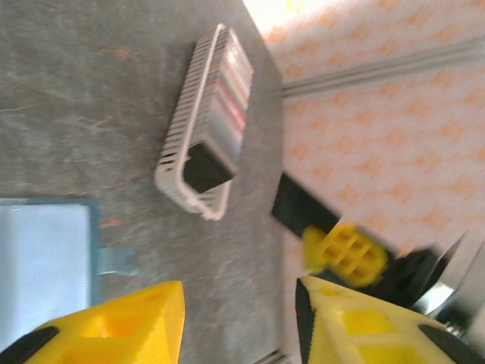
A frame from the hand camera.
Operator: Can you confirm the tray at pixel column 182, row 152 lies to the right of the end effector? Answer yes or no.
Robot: No
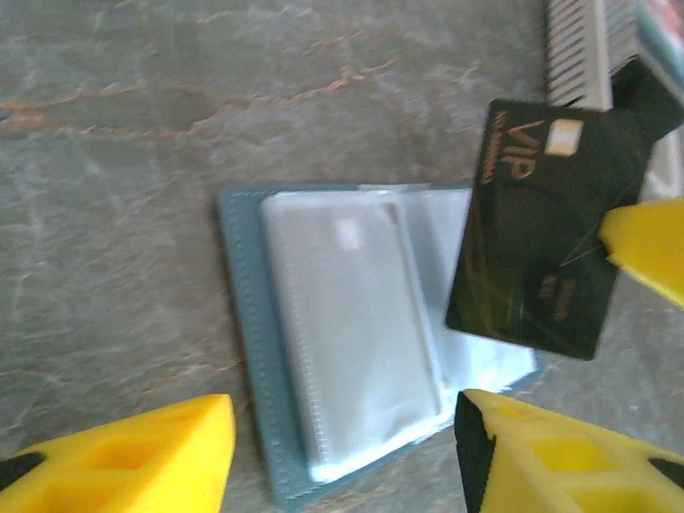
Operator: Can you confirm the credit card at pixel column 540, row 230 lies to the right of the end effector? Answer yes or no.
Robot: Yes
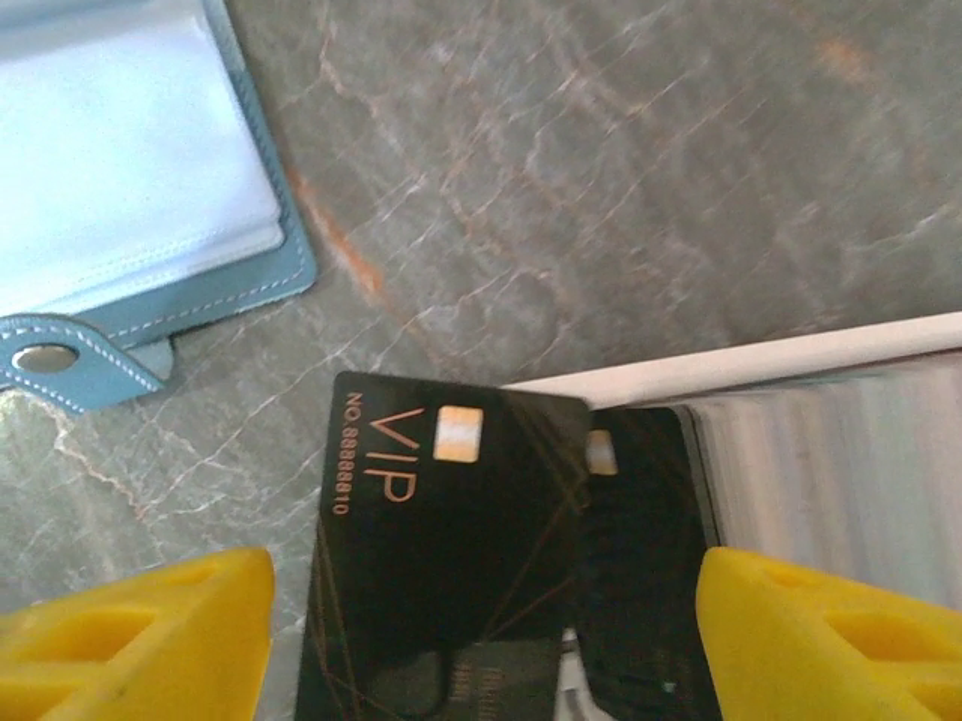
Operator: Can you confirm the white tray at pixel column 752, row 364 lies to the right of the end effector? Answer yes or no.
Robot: Yes
